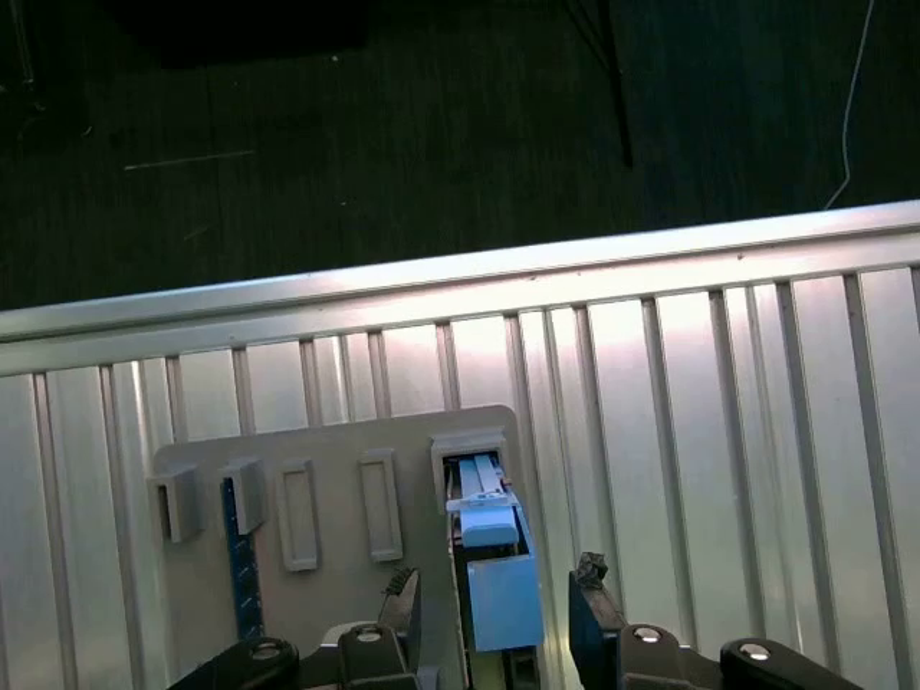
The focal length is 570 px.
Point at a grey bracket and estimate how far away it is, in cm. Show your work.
Position in the image: (295, 496)
Opposite edges: (292, 460), (301, 569)
Apparent size = √((301 − 292)² + (569 − 460)²) = 109 px
True size ≈ 5.9 cm
Distance = focal length × true size ÷ apparent size = 570 × 5.9 ÷ 109 = 30.9 cm
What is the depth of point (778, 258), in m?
0.329
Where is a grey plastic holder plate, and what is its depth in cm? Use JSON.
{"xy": [342, 503], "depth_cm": 31.6}
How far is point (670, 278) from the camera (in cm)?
32.9
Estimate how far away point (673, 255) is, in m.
0.329
